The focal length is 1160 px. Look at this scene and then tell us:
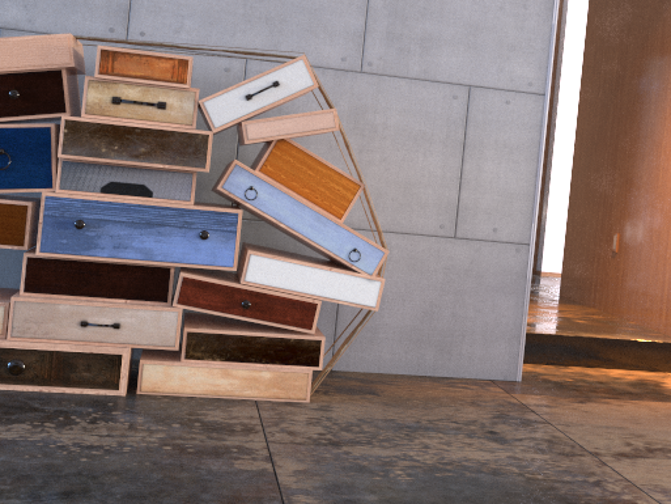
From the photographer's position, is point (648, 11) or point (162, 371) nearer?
point (162, 371)

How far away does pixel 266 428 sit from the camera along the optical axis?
13.0 ft

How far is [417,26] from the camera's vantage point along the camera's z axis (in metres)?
5.16

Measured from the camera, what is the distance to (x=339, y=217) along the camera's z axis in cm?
449

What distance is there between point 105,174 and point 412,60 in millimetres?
1535

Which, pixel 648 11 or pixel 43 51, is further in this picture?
pixel 648 11

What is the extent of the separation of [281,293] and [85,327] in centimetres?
71

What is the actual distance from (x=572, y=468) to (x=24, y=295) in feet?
6.77

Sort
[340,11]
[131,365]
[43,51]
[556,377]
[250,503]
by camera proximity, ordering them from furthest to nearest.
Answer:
[556,377] > [340,11] > [131,365] > [43,51] > [250,503]

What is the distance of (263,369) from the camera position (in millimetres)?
4428

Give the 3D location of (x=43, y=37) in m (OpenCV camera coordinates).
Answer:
(-1.04, -0.77, 4.29)

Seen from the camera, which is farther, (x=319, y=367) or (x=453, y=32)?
(x=453, y=32)

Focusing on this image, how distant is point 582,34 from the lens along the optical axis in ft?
33.2

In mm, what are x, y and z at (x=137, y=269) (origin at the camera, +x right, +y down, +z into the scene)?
(-719, 59, 4410)

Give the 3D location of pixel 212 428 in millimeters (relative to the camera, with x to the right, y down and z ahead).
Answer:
(-393, 573, 3895)

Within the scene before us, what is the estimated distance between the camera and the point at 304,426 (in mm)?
4034

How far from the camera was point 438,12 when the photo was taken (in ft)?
17.0

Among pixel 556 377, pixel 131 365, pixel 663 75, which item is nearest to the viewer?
pixel 131 365

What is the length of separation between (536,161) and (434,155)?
1.59 feet

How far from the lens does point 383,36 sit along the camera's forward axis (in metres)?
5.15

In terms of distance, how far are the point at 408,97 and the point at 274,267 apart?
120cm

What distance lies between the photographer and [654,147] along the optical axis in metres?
6.73

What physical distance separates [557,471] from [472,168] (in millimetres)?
1934
